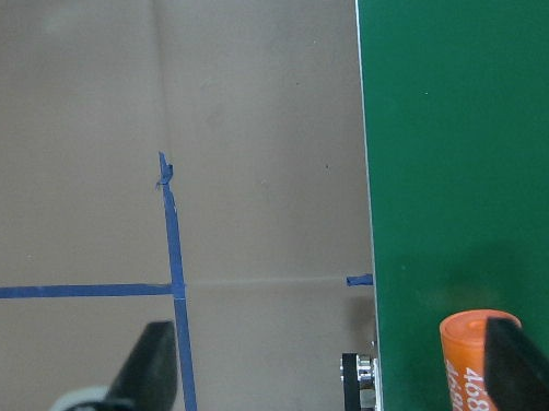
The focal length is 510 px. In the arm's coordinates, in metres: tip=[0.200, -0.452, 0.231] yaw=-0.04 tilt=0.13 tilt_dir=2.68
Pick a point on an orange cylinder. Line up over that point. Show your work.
Orange cylinder: at (464, 329)
Spot straight below the gripper: (343, 212)
Offset right in the image ≈ 0.072 m
Offset up in the image ≈ -0.055 m
Image right, in the arm's axes = (cos(yaw), sin(yaw)) = (cos(-0.04), sin(-0.04)) = (0.999, -0.040)
Image up, in the arm's axes = (-sin(yaw), cos(yaw)) = (0.040, 0.999)
Move = offset right · image right + offset up · image up = 0.072 · (0.999, -0.040) + (-0.055) · (0.040, 0.999) = (0.070, -0.058) m
Target = tip + move = (0.200, -0.452) + (0.070, -0.058) = (0.270, -0.510) m
Length of the move = √(0.070² + (-0.058)²) = 0.091 m
Already lined up (within 0.02 m)? 0.091 ≥ 0.02, so no
